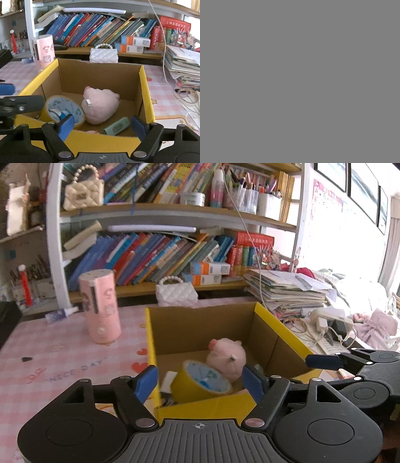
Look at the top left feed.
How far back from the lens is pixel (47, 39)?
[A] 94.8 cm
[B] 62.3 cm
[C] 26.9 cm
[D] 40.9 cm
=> [D] 40.9 cm
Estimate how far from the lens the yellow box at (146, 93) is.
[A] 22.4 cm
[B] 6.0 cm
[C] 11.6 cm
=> [A] 22.4 cm
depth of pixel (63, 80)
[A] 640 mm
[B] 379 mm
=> [B] 379 mm
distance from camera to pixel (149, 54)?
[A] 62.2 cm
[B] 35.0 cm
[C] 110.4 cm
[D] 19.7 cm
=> [A] 62.2 cm
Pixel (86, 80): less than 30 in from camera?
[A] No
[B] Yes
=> [B] Yes
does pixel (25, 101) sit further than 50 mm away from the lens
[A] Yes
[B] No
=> [A] Yes
